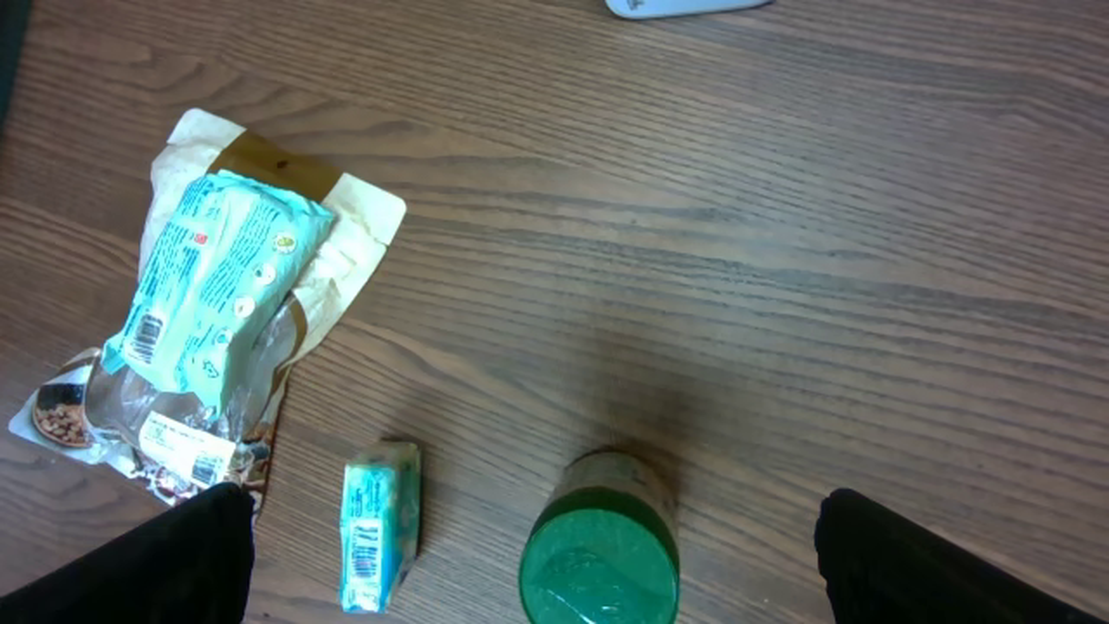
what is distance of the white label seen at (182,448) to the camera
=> Roughly 31.2 cm.
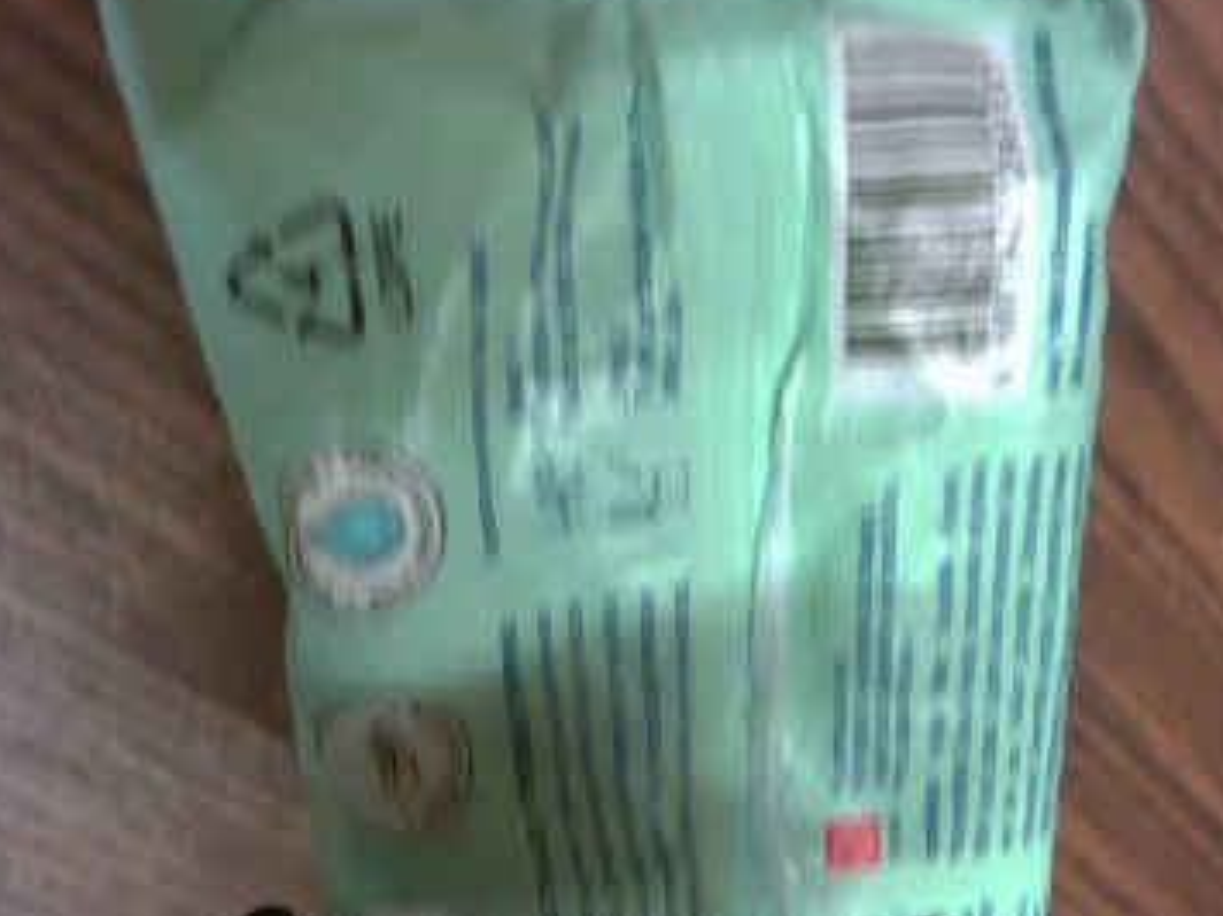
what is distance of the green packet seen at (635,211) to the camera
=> Roughly 7.9 cm.
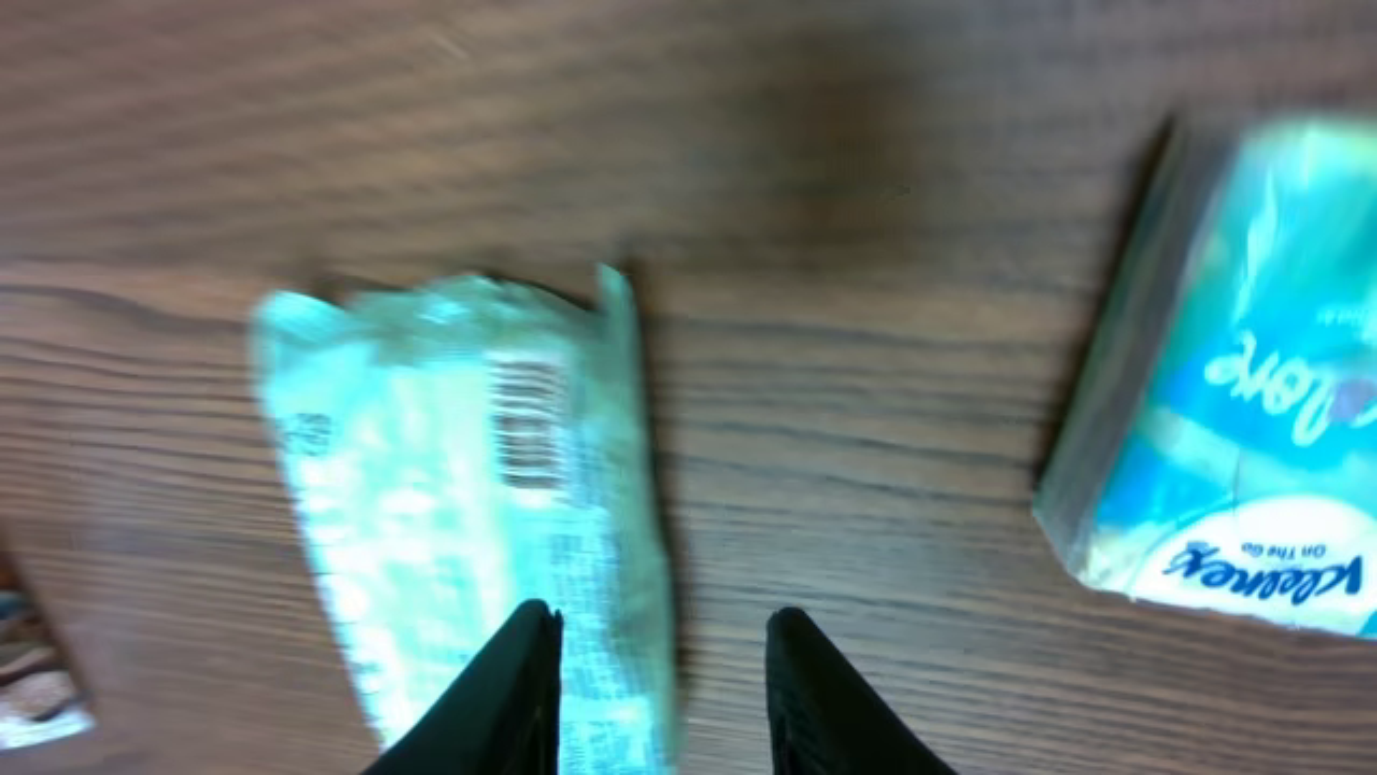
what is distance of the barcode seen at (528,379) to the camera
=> Roughly 11.8 cm.
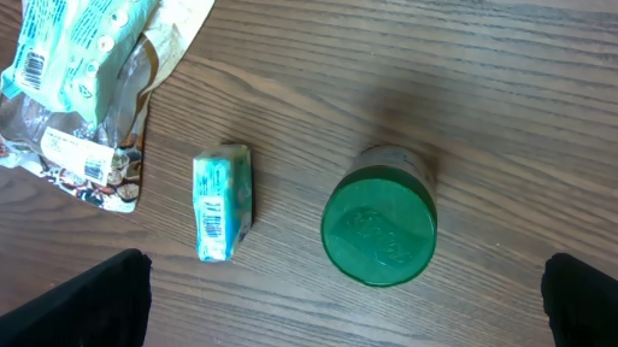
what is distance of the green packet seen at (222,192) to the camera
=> Roughly 26.7 cm.
